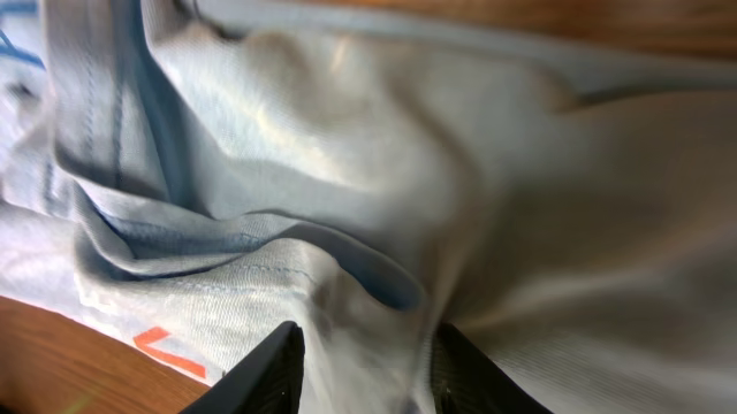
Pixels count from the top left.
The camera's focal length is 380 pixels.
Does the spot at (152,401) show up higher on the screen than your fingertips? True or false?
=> false
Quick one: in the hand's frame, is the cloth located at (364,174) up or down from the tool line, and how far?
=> up: 2.8cm
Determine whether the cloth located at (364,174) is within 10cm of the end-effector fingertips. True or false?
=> true
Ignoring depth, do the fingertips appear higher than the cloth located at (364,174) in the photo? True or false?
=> false
